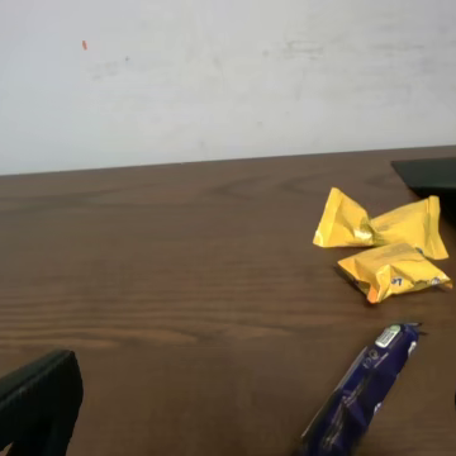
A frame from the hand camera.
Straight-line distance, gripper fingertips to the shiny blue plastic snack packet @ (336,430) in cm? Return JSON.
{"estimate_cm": 16.0}
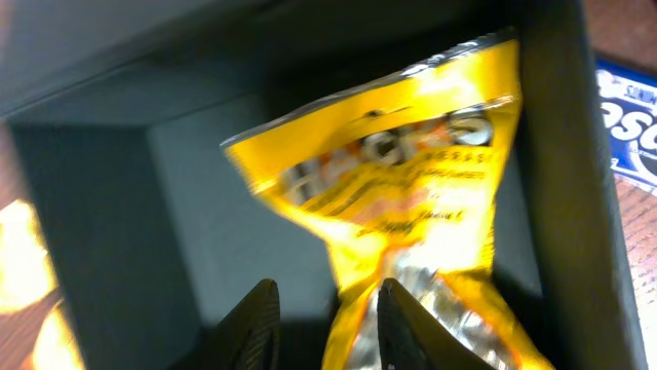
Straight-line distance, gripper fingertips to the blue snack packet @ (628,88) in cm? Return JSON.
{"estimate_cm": 13.5}
